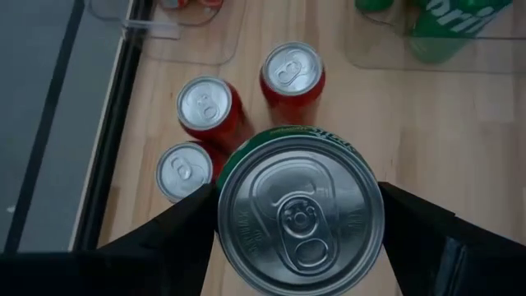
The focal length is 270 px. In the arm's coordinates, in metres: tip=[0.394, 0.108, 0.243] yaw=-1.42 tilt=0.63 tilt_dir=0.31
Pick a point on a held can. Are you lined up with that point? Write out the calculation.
Held can: pixel (300, 215)
Where the gripper would land if it went straight down: (289, 197)
Offset right in the picture ≈ 0.004 m
Offset up in the picture ≈ -0.009 m
Picture right, in the arm's axes = (cos(yaw), sin(yaw)) = (cos(-1.42), sin(-1.42)) = (0.150, -0.989)
Picture up, in the arm's axes = (-sin(yaw), cos(yaw)) = (0.989, 0.150)
Move = offset right × picture right + offset up × picture up = 0.004 × (0.150, -0.989) + (-0.009) × (0.989, 0.150) = (-0.008, -0.005) m
Target = tip + move = (0.394, 0.108) + (-0.008, -0.005) = (0.386, 0.103) m
Length of the move = √((-0.008)² + (-0.005)²) = 0.009 m
Lined up (within 0.02 m)? 0.009 < 0.02, so yes
